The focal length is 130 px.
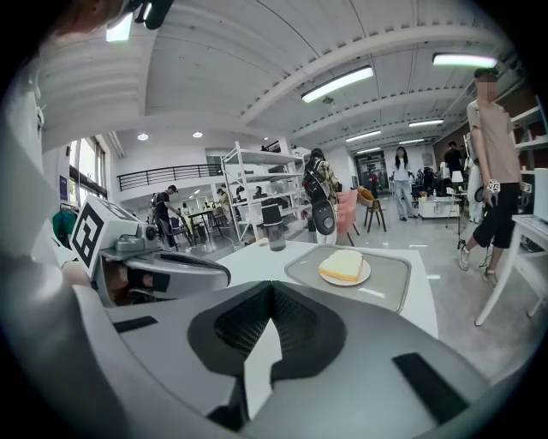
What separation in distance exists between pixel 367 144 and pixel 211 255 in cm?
694.7

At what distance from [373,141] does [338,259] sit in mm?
6673

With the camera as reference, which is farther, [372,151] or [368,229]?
[372,151]

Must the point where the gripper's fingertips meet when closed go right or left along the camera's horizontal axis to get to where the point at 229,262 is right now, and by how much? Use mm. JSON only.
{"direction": "left", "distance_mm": 209}

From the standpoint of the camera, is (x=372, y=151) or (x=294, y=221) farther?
(x=372, y=151)

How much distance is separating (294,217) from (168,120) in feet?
13.313

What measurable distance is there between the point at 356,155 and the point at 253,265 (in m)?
6.619

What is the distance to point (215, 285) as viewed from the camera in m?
0.126

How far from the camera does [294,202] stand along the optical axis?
3.714 metres

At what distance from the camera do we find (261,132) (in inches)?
122.50

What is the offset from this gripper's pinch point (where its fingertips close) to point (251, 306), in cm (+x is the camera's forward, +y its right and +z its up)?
(-2.5, -0.9, -1.1)

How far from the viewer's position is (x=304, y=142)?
15.387 ft

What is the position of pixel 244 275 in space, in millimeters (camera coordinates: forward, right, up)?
(465, -111, -222)

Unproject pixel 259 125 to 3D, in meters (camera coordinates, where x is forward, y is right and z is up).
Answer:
(2.970, -0.356, 2.408)

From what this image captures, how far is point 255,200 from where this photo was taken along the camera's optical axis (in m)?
2.140

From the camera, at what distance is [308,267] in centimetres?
42.5

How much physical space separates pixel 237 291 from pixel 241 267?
49.2cm

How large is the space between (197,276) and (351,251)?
1.460 feet

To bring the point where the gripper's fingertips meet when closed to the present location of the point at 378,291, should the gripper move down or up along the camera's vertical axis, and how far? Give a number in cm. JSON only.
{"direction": "down", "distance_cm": 12.7}

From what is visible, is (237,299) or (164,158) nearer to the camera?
(237,299)

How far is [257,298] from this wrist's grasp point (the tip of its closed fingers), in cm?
2.1

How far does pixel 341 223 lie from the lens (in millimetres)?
1977

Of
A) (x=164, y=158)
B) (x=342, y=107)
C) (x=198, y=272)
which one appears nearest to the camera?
(x=198, y=272)

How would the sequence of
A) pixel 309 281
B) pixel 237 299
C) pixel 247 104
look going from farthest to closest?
pixel 247 104 → pixel 309 281 → pixel 237 299

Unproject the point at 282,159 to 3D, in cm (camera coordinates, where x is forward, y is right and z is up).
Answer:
(311.6, 24.1, 146.1)

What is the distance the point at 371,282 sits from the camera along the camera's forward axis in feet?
0.905

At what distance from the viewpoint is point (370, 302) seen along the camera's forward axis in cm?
22.0
